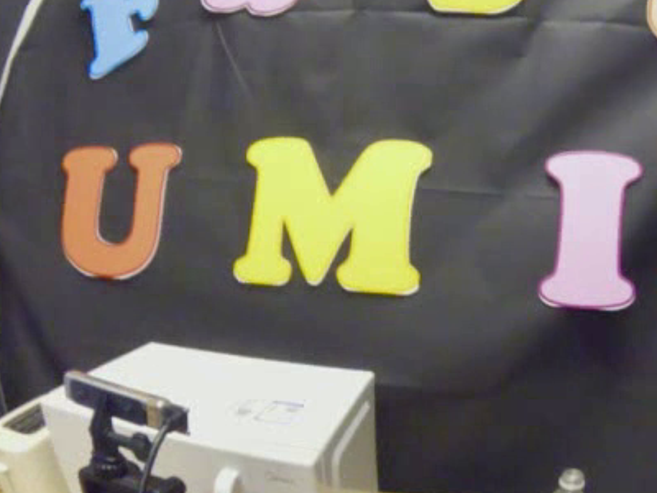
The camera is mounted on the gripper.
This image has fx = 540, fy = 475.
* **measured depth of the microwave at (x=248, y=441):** 56 cm.
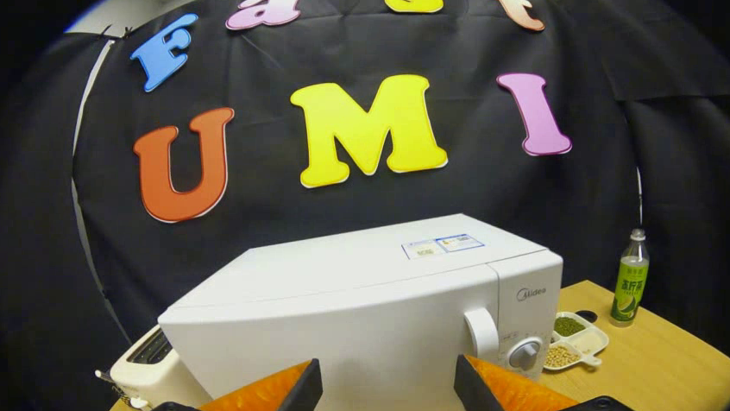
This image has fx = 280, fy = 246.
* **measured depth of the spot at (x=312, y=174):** 61 cm.
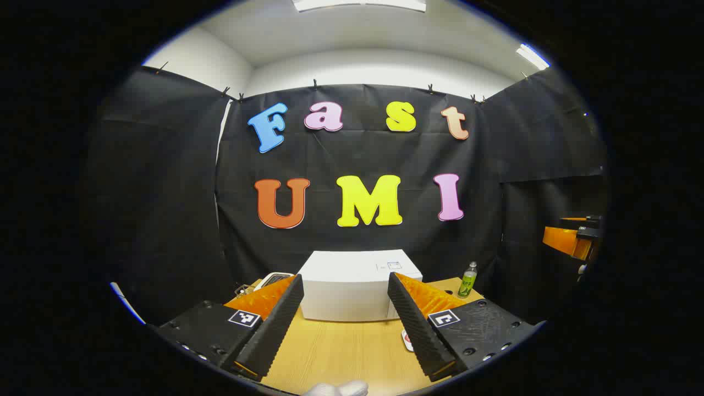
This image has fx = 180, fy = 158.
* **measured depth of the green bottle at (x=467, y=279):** 53 cm.
